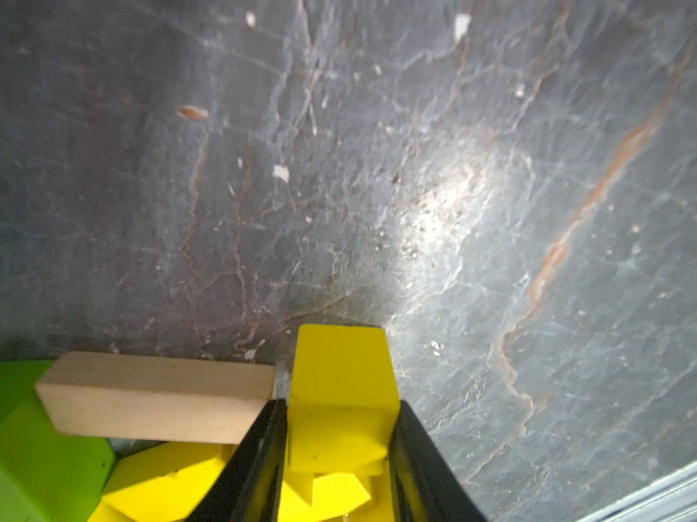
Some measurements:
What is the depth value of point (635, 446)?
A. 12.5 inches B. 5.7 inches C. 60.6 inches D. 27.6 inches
B
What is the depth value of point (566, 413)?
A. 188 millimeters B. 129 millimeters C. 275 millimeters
B
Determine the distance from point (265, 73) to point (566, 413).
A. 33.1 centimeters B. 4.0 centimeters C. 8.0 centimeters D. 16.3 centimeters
D
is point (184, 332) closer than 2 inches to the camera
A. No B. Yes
A
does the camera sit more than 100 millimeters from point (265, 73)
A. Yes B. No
B
